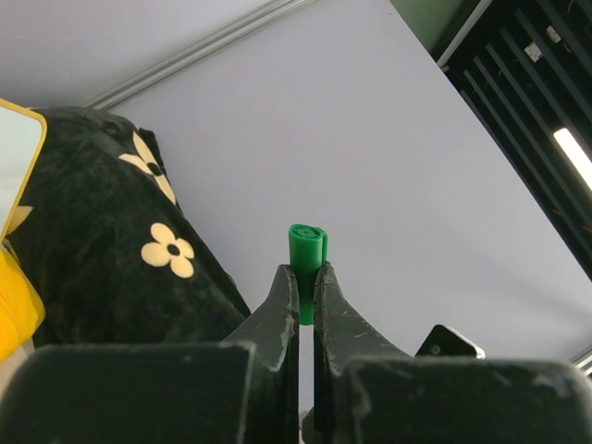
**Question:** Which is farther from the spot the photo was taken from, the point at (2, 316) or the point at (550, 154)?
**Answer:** The point at (550, 154), I'd say.

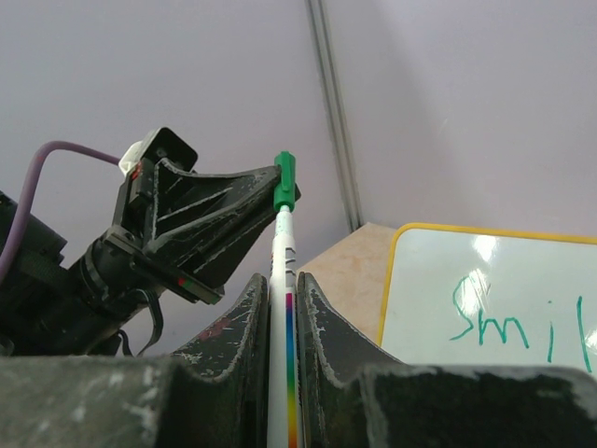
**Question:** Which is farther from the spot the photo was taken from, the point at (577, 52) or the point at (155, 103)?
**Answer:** The point at (155, 103), I'd say.

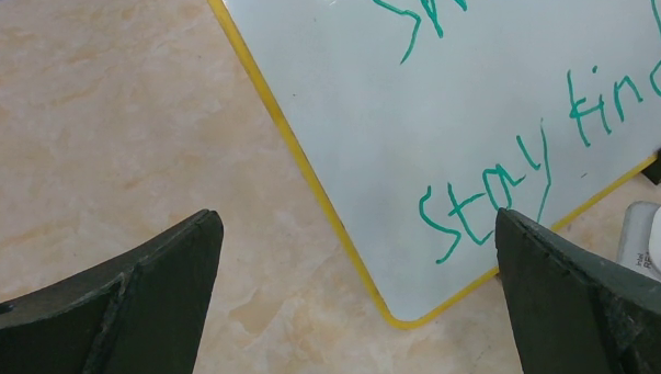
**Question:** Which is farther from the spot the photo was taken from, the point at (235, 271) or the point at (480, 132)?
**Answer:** The point at (235, 271), I'd say.

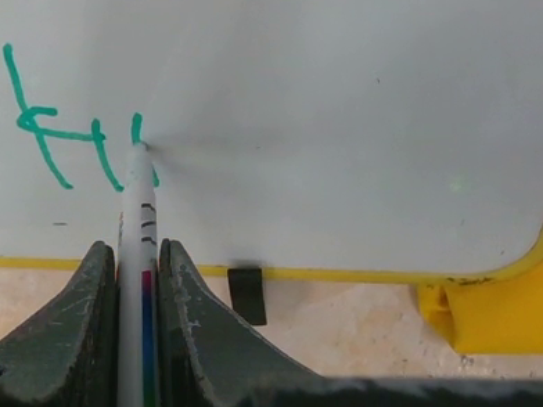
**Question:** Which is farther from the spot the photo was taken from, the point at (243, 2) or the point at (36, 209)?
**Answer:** The point at (36, 209), I'd say.

